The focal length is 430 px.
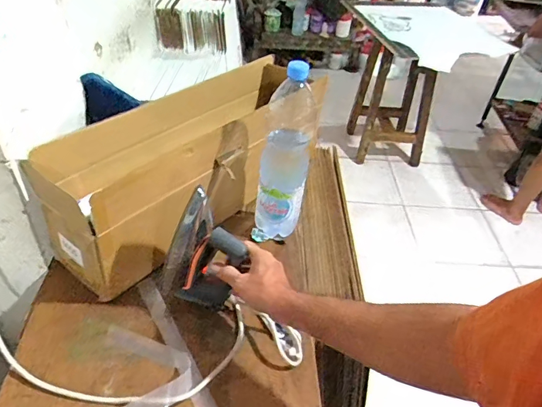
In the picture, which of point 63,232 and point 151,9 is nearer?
point 63,232

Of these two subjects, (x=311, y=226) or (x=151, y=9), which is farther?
(x=151, y=9)

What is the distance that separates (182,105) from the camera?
0.861 metres

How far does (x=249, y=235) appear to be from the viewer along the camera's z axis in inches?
34.17

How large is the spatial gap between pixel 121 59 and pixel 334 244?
1188 mm

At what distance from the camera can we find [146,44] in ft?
6.547

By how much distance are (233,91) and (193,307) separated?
19.63 inches

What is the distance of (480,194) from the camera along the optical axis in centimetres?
239.8

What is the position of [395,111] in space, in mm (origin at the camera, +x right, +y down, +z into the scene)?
(758, -561, 2662)

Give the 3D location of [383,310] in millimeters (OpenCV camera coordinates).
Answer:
(128, 122, 494)

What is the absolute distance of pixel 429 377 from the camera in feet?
1.460

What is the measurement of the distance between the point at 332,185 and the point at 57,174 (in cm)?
60.5

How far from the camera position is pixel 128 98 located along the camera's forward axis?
90.2cm

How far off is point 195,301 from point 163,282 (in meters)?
0.062

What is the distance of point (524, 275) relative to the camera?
193.4 cm

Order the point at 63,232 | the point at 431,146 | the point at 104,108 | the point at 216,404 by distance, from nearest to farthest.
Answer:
the point at 216,404, the point at 63,232, the point at 104,108, the point at 431,146

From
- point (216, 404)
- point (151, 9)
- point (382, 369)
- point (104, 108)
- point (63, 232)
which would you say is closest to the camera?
point (382, 369)

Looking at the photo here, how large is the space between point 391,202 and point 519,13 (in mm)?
1013

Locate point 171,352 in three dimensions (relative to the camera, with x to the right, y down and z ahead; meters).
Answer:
(-0.149, 0.223, 0.641)

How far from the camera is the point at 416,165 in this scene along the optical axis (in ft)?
8.440

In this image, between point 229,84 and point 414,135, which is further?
point 414,135

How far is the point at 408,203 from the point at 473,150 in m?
0.677

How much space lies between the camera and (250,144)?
2.689ft
